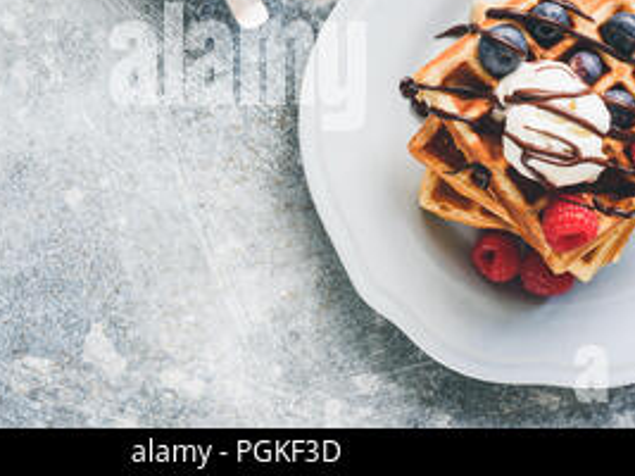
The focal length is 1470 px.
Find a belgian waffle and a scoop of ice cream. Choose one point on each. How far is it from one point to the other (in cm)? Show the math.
Belgian waffle: pixel (483, 148), depth ≈ 65.4 cm
Scoop of ice cream: pixel (552, 124), depth ≈ 63.6 cm
Offset across the image ≈ 2.9 cm
Depth offset = 65.4 - 63.6 = 1.8 cm
Total distance = √(offset across the image² + depth offset²) = √(2.9² + 1.8²) = 3.4 cm
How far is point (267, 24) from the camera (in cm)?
72.1
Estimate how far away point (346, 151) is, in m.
0.691
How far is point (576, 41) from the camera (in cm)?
65.3
